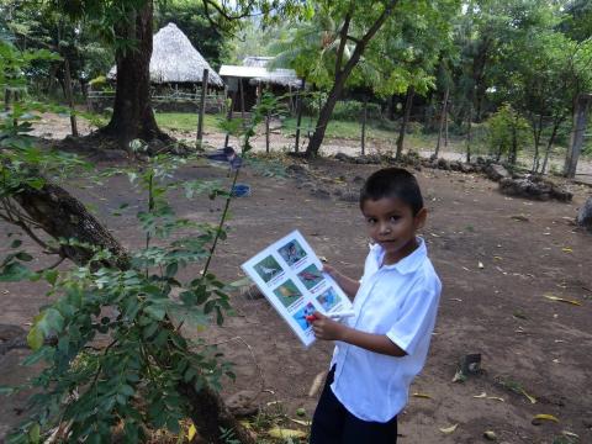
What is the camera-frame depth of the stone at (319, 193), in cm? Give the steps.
Edge pixels: (310, 191), (330, 196)
Physical span parallel to the image plane ≈ 31.9 cm
Span in pixels = √((330 − 310)² + (196 − 191)²) = 21 px
Focal length ≈ 560 px
Distance = focal length × physical span ÷ span in pixels = 560 × 31.9 ÷ 21 = 850.7 cm
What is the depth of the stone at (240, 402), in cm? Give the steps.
Edge pixels: (225, 404), (258, 404)
Physical span parallel to the image plane ≈ 16.6 cm
Span in pixels = 258 − 225 = 33 px
Distance = focal length × physical span ÷ span in pixels = 560 × 16.6 ÷ 33 = 281.7 cm
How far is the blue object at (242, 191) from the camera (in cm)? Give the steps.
Edge pixels: (232, 190), (250, 190)
Physical span parallel to the image plane ≈ 26.2 cm
Span in pixels = 250 − 232 = 18 px
Distance = focal length × physical span ÷ span in pixels = 560 × 26.2 ÷ 18 = 815.1 cm
